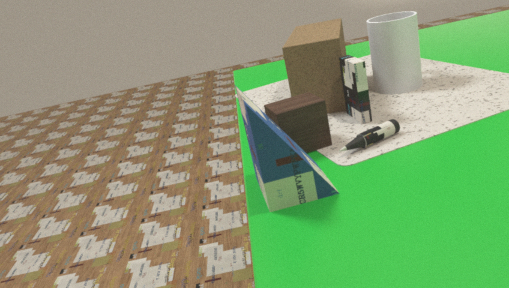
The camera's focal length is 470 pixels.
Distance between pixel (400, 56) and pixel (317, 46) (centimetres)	13
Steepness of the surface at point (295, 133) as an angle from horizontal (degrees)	90
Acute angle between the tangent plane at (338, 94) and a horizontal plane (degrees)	90
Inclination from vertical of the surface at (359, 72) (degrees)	0
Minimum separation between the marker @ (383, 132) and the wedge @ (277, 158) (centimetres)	3
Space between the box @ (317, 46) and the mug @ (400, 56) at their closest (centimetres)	4
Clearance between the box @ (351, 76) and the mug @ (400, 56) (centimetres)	8
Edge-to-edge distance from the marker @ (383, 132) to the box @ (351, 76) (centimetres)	5
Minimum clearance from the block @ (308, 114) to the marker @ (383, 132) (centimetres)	3
